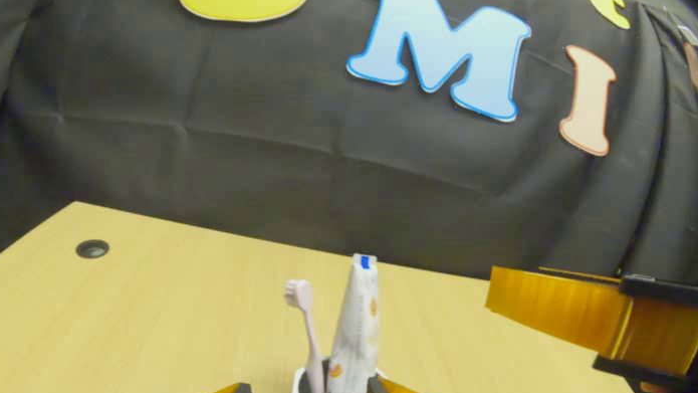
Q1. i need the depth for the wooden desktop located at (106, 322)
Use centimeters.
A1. 27.0 cm.

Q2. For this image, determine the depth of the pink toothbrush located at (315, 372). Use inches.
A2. 7.7 in.

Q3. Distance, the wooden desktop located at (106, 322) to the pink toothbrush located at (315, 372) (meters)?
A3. 0.274 m.

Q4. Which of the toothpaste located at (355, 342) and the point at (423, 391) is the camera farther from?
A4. The point at (423, 391).

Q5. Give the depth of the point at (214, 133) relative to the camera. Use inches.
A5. 22.5 in.

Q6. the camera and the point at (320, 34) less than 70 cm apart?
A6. Yes.

